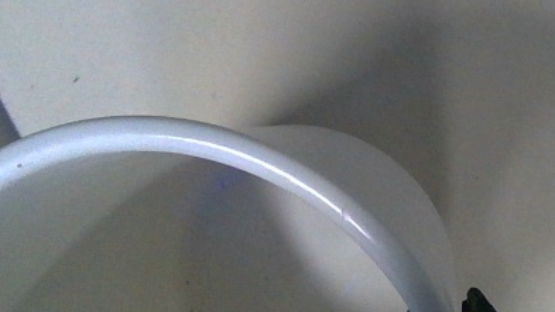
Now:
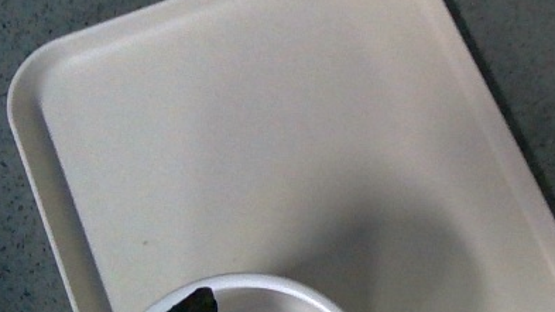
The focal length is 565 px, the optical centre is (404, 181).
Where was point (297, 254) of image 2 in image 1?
[307, 85]
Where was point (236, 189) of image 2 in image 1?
out of view
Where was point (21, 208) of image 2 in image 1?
out of view
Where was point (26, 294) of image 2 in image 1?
out of view
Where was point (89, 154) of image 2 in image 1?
out of view
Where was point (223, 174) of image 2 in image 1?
out of view
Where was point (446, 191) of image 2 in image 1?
out of view
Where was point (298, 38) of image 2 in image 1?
out of view
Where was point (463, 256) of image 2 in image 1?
out of view
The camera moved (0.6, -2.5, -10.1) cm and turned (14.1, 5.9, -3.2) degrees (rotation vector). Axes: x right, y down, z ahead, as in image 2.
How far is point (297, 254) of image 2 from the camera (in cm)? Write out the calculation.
In image 1: (307, 85)
Lens distortion: small
Corrected for the turn = (307, 85) rotated by (-14.1, -5.9, 3.2) degrees = (249, 218)
Parallax in x = 249 - 297 = -48 px
Pixels from centre = 249 - 404 = -155 px
Depth = (focal length * move right - pixels from centre * move ahead) / parallax = (565 * 0.6 - (-155) * (-10.1)) / (-48) = (339 - 1565.5) / (-48) = -1226.5 / (-48) = 25.6 cm
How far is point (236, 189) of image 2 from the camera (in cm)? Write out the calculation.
In image 1: out of view, so can't triangulate
Depth by eye ≈ 26.8 cm
